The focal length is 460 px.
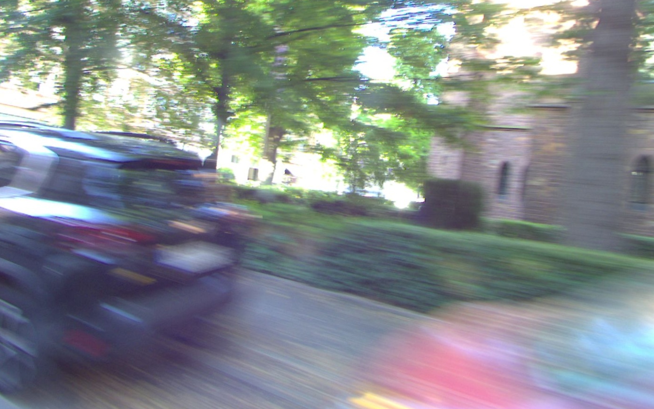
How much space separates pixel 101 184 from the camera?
2.95 m

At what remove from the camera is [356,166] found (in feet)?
27.9

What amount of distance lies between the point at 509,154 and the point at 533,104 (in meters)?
15.5

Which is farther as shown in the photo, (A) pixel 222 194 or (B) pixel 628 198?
(B) pixel 628 198

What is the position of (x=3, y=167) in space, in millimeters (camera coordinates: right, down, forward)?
(-2287, -255, 3246)

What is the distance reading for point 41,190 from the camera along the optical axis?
284 centimetres

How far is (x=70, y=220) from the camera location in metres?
2.74

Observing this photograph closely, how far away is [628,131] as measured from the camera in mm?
5593

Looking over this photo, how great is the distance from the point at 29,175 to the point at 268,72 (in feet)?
12.2

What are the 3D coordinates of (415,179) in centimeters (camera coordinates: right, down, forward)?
(202, -55, 1065)

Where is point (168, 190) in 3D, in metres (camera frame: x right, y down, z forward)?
(-1.12, -0.10, 3.27)

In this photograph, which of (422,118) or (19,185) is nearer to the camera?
(19,185)

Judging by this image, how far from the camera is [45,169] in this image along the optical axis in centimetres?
303

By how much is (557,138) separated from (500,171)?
226 inches

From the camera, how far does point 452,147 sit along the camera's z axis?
34.6 ft

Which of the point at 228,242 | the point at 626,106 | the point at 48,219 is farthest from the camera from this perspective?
the point at 626,106

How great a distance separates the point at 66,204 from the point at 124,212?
345mm

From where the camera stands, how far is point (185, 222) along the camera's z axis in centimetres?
309

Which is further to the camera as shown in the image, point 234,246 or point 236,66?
point 236,66

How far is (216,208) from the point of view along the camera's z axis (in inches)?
140

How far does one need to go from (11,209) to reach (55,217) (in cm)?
40

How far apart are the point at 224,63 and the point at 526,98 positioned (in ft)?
14.2

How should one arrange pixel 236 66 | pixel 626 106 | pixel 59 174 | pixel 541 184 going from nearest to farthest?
pixel 59 174, pixel 626 106, pixel 236 66, pixel 541 184
